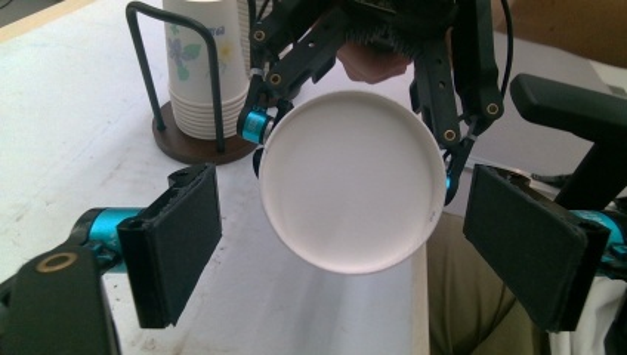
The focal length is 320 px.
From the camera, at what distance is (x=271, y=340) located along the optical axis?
0.20 m

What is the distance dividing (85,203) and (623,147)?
537 mm

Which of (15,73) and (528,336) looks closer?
(528,336)

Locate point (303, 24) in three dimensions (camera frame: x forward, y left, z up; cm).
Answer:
(15.3, 0.5, 7.3)

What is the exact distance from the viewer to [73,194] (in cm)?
25.7

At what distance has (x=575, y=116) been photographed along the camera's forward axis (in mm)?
338

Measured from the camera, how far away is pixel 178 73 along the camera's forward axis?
0.844 feet

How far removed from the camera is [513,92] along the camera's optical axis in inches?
14.80

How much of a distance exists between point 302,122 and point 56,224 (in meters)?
0.24

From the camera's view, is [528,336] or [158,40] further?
[158,40]

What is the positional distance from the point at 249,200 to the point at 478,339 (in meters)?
0.28

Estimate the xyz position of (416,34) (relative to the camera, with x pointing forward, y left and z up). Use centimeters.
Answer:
(14.6, -4.7, 6.5)

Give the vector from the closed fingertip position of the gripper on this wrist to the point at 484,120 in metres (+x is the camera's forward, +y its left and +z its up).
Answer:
(0.033, -0.069, 0.034)

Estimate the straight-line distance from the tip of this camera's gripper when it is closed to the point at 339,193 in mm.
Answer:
10

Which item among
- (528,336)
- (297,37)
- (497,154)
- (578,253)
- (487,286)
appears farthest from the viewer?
(497,154)

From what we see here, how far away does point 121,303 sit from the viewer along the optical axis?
0.676 ft

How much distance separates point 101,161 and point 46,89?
138mm

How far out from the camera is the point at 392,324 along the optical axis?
8.63 inches

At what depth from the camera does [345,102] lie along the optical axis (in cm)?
10.1

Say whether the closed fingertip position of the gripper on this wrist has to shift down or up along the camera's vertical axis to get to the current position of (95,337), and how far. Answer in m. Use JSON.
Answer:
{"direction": "down", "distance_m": 0.016}

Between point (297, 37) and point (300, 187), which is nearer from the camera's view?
point (300, 187)

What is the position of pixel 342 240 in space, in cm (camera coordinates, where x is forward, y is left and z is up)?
(10.4, -0.9, -2.0)

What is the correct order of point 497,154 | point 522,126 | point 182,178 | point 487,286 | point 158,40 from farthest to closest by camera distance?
point 522,126
point 497,154
point 158,40
point 487,286
point 182,178

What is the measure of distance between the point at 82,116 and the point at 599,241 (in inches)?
15.46

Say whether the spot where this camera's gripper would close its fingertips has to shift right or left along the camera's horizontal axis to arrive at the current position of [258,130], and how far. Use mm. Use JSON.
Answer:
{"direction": "left", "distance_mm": 36}

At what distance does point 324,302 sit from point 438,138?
14.0 centimetres

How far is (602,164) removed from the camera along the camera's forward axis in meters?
0.38
